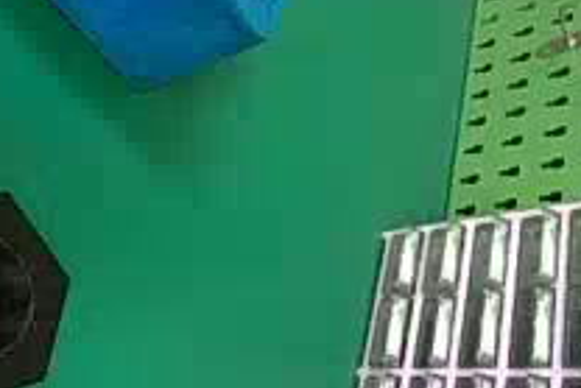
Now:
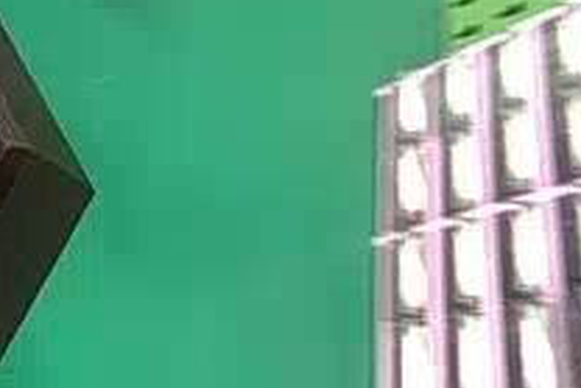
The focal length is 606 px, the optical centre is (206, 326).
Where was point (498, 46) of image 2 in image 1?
[487, 227]
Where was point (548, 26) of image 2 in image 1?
[529, 224]
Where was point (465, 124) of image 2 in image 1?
[449, 289]
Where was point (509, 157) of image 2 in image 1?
[481, 331]
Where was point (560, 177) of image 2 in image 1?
[516, 361]
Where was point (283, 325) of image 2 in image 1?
out of view
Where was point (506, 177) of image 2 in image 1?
[474, 348]
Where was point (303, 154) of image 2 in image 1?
[307, 297]
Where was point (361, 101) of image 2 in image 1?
[366, 244]
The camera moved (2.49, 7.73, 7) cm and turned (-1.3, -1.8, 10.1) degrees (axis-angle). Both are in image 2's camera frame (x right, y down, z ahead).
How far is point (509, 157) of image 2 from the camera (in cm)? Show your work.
Match in image 1: (481, 331)
Lens distortion: small
Without the rotation = (481, 331) rotated by (1.3, 1.8, -10.1) degrees = (500, 267)
Disparity in y = 267 - 157 = 110 px
Pixels from centre = 267 - 326 = -59 px
Depth = (focal length * move down - pixels from centre * move ahead) / disparity = (606 * 7.73 - (-59) * 7) / 110 = (4684.38 - (-413)) / 110 = 5097.38 / 110 = 46.3 cm
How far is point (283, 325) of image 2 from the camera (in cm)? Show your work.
Match in image 1: out of view, so can't triangulate
Depth by eye: about 41.4 cm
